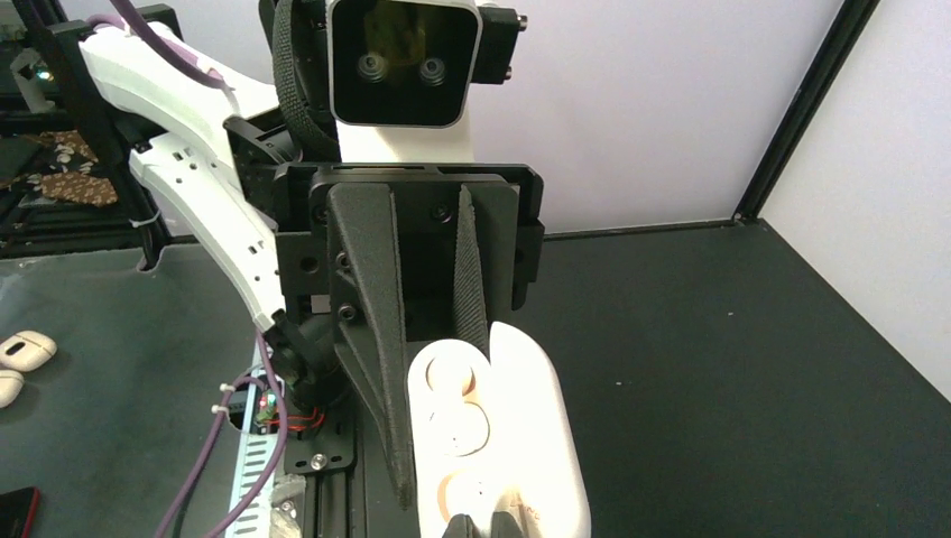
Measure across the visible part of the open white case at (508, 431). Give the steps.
True span ≈ 3.7 cm
Endpoints: (413, 439), (570, 427)
Span in the image = √((570 - 413)² + (439 - 427)²) = 157 px
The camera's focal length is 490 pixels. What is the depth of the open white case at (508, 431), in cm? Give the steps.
Depth = focal length × true span / span in the image = 490 × 3.7 / 157 = 11.5 cm
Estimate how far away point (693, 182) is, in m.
0.860
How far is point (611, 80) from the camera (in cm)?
69.3
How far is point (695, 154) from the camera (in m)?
0.818
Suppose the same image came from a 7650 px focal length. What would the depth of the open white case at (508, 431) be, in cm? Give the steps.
Depth = focal length × true span / span in the image = 7650 × 3.7 / 157 = 180.3 cm
